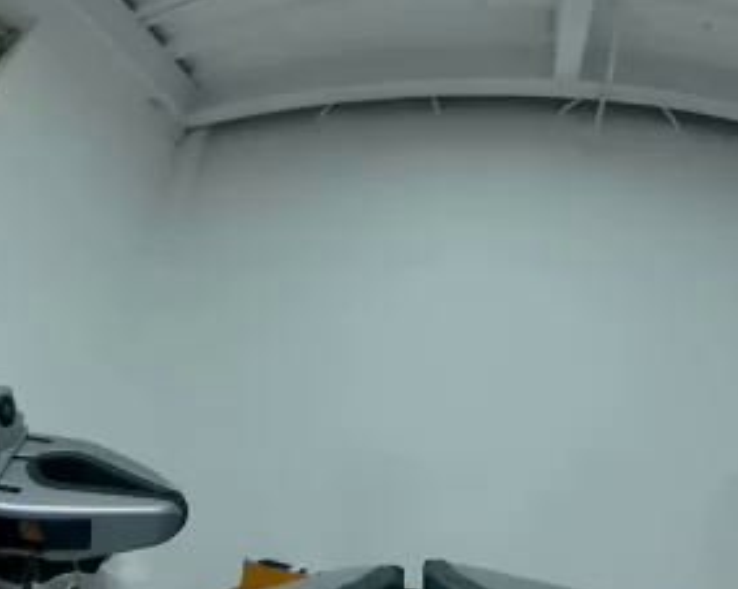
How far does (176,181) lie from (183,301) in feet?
2.610

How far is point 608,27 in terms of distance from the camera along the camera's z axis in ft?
4.908

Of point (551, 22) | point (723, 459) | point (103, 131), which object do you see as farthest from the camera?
point (103, 131)

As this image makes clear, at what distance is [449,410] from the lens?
151.1 centimetres

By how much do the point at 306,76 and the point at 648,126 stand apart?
5.888ft

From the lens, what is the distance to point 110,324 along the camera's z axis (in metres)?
1.969

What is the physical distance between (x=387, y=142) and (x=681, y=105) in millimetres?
1488

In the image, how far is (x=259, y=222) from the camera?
6.985 ft

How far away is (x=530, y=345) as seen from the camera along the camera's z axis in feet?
4.959

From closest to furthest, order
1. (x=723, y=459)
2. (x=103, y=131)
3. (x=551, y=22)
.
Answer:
(x=723, y=459)
(x=551, y=22)
(x=103, y=131)

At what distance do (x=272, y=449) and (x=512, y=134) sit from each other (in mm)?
1911

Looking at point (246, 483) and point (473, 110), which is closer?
point (246, 483)

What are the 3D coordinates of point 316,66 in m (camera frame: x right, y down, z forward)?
(-0.297, -1.257, 2.090)

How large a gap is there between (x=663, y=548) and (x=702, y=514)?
0.212m

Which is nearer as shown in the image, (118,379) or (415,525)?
(415,525)

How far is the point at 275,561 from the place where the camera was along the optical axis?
147.9 centimetres

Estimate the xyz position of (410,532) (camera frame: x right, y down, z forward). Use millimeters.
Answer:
(155, 943, 1375)

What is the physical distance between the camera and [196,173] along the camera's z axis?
241.4 centimetres

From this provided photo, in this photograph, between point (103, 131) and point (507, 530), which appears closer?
point (507, 530)

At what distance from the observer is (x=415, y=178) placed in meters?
1.944

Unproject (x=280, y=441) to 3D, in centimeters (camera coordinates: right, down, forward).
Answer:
(-40.8, 64.9, 167.1)

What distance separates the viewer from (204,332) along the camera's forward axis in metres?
1.994

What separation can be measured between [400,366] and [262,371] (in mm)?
667
